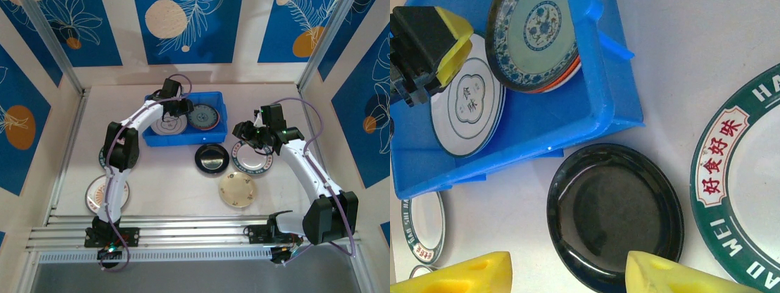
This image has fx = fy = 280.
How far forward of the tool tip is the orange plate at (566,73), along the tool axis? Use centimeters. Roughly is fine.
Around 22 cm forward.
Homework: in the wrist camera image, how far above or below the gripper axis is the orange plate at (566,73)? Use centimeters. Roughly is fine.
Nudge it 3 cm up.
